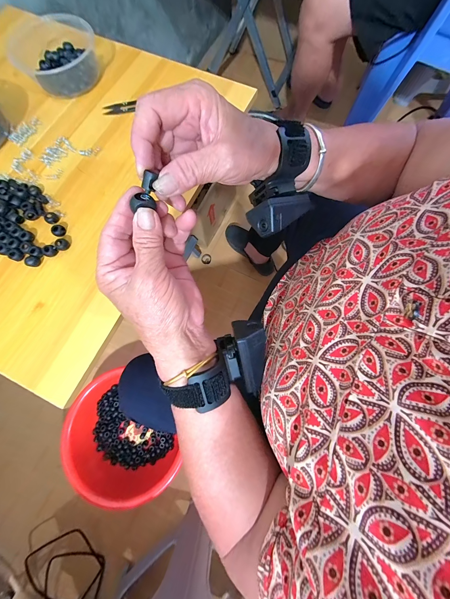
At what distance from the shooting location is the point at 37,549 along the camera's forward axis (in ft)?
2.186

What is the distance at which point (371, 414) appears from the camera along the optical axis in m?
0.132

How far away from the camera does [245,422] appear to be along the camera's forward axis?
225mm

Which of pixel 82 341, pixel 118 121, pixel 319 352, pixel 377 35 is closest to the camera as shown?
pixel 319 352

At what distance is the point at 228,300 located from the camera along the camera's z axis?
831 millimetres

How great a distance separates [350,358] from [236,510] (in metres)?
0.159

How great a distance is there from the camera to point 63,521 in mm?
718

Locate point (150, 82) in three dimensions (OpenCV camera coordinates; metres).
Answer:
(-0.132, -0.396, 0.418)

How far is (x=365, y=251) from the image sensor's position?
0.597 ft

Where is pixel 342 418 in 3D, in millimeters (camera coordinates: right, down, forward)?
(71, 70, 140)

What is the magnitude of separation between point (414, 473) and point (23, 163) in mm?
582

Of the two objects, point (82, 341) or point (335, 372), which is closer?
point (335, 372)

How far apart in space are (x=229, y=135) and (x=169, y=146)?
0.155 ft

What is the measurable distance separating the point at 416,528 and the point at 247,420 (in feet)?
0.466

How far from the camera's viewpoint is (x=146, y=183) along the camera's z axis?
0.162 meters

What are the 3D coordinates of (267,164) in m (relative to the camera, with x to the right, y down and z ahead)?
(0.035, -0.106, 0.177)

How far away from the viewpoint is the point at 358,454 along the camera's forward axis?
125 millimetres

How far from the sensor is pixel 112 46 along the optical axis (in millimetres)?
438

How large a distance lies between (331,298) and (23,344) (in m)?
0.379

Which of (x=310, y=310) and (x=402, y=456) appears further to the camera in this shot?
(x=310, y=310)

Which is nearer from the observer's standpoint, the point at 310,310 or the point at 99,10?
the point at 310,310

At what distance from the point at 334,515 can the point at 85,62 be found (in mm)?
662

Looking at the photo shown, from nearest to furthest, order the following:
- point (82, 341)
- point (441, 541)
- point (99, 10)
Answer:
point (441, 541), point (82, 341), point (99, 10)
